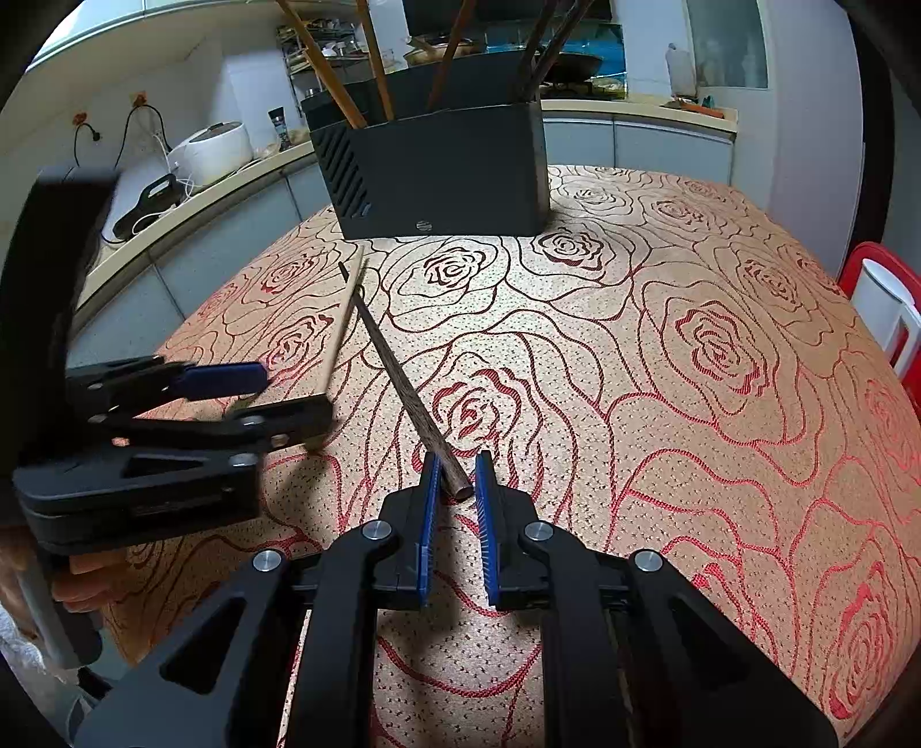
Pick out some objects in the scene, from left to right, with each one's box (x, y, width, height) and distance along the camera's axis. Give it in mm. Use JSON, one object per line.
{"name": "white rice cooker", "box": [168, 121, 86, 69], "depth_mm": 733}
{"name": "light wooden chopstick", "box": [315, 245, 49, 149], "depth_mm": 208}
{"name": "dark wooden chopstick", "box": [338, 262, 135, 239], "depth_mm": 125}

